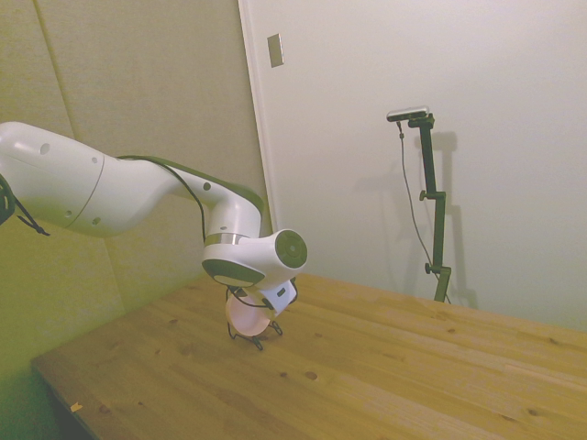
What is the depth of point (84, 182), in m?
0.425
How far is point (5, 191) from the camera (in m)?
0.362
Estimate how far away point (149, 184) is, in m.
0.498
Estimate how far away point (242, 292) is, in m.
0.841
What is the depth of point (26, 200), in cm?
39.8
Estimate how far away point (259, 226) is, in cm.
65.7
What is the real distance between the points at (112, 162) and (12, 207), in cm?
12.7
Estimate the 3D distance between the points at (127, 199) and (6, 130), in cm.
14.0
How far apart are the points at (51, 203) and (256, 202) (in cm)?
32.3
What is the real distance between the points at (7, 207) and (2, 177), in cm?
3.1
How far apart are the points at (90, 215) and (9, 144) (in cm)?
10.9
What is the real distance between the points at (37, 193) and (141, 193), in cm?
11.6
